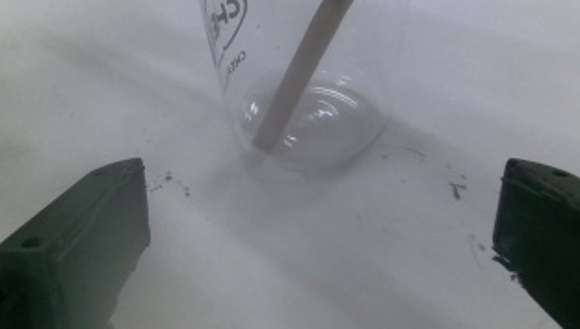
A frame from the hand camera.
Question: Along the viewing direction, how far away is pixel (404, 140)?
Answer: About 0.179 m from the camera.

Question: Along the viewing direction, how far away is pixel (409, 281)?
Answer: About 0.137 m from the camera.

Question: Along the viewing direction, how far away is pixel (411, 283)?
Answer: About 0.136 m from the camera.

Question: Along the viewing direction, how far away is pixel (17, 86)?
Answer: About 0.224 m from the camera.

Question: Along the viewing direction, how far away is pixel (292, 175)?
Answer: About 0.170 m from the camera.

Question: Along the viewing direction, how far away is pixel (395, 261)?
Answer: About 0.142 m from the camera.

